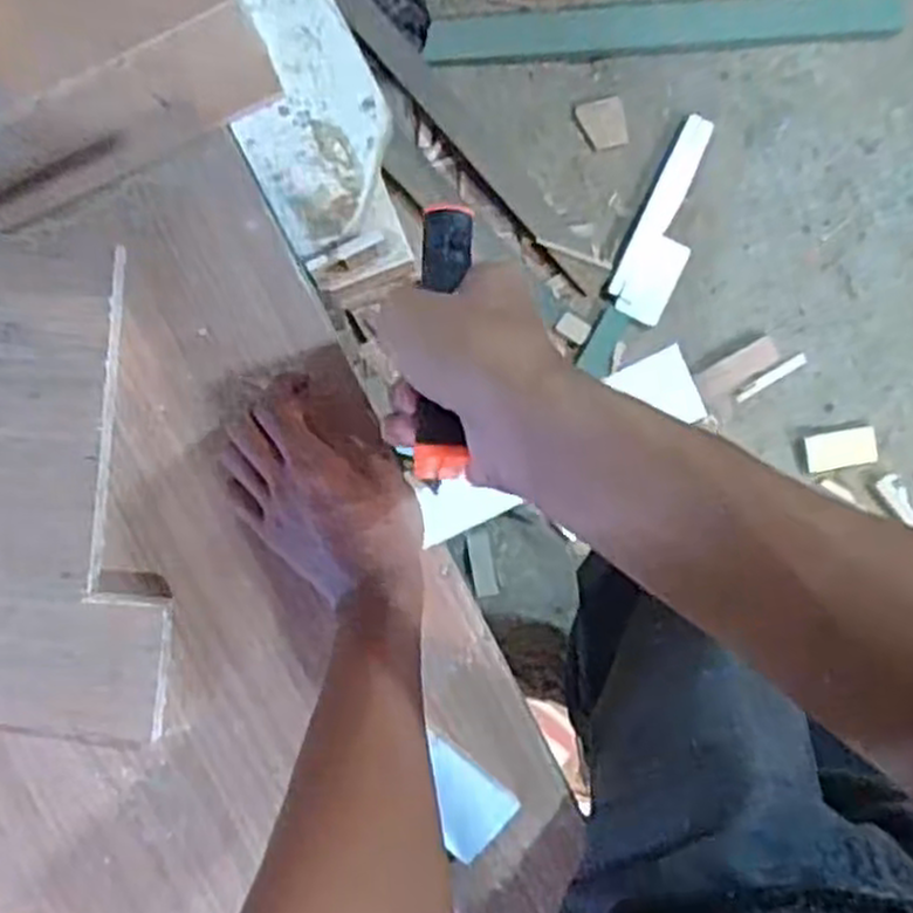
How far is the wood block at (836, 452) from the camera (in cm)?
128.5
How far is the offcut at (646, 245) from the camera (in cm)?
125.1
